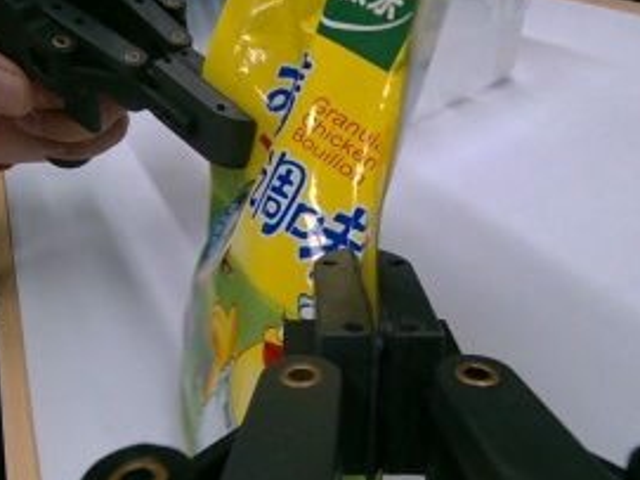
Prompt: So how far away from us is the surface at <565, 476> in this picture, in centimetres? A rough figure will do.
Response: Roughly 5 centimetres from the viewpoint.

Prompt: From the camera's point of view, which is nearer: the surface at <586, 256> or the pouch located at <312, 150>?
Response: It looks like the pouch located at <312, 150> is nearer.

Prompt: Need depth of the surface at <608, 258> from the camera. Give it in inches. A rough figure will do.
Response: It's roughly 9 inches from the lens.

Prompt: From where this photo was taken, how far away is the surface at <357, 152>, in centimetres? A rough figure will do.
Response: Approximately 11 centimetres.

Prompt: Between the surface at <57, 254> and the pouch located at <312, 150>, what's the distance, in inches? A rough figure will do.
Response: It's about 10 inches.

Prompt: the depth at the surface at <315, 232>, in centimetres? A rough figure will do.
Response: Roughly 11 centimetres.

